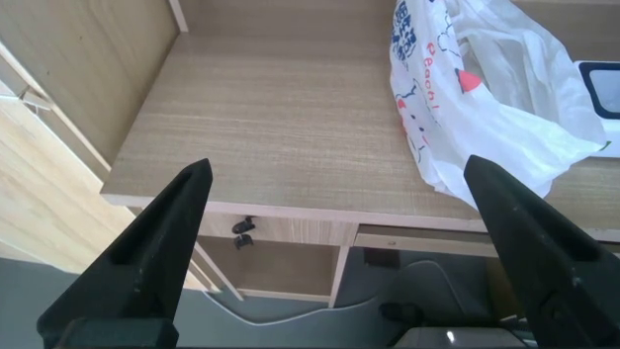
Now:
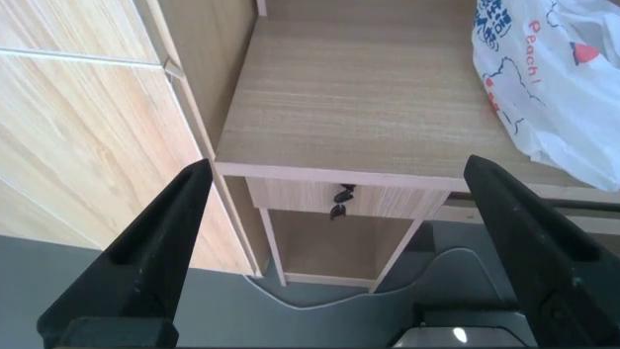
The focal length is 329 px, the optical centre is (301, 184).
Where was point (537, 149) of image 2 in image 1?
[438, 180]
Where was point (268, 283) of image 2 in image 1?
[226, 297]
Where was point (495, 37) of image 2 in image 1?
[405, 56]
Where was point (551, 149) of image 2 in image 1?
[448, 181]
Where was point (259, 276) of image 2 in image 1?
[217, 290]
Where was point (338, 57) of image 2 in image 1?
[254, 76]
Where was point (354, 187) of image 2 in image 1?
[252, 218]
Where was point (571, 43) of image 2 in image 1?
[456, 70]
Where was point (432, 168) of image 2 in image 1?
[327, 199]
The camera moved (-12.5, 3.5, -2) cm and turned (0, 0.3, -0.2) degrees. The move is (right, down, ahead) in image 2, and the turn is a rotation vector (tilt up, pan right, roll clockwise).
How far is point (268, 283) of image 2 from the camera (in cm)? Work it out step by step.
Same point in image 1: (226, 297)
Lens distortion: small
With the camera's turn undone = (226, 297) rotated by (0, -0.3, 0.2) degrees = (224, 297)
Disparity in x = 224 - 268 = -44 px
Pixels from centre = 224 - 301 = -77 px
Depth = (focal length * move right - pixels from centre * move ahead) / disparity = (329 * (-12.5) - (-77) * (-2)) / (-44) = (-4112.5 - 154) / (-44) = -4266.5 / (-44) = 97.0 cm
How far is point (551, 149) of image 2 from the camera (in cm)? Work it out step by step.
Same point in image 1: (448, 181)
Lens distortion: small
With the camera's turn undone = (448, 181) rotated by (0, -0.3, 0.2) degrees = (446, 182)
Disparity in x = 446 - 551 = -105 px
Pixels from centre = 446 - 301 = 145 px
Depth = (focal length * move right - pixels from centre * move ahead) / disparity = (329 * (-12.5) - 145 * (-2)) / (-105) = (-4112.5 - (-290)) / (-105) = -3822.5 / (-105) = 36.4 cm
